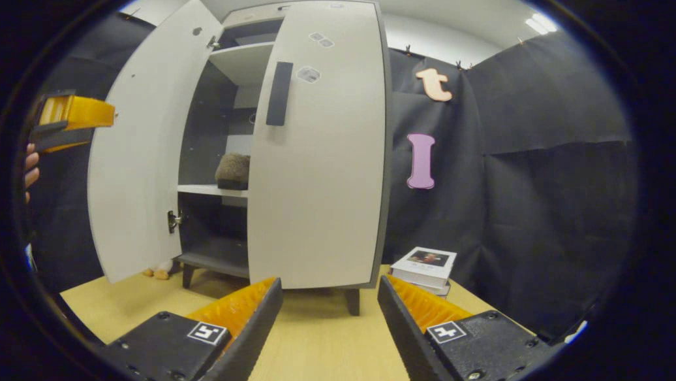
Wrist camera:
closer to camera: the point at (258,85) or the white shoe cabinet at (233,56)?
Closer: the white shoe cabinet at (233,56)
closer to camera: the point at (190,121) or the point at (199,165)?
Closer: the point at (190,121)
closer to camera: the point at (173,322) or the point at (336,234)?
Closer: the point at (173,322)
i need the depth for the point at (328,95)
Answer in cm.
Maybe 39.3 cm.
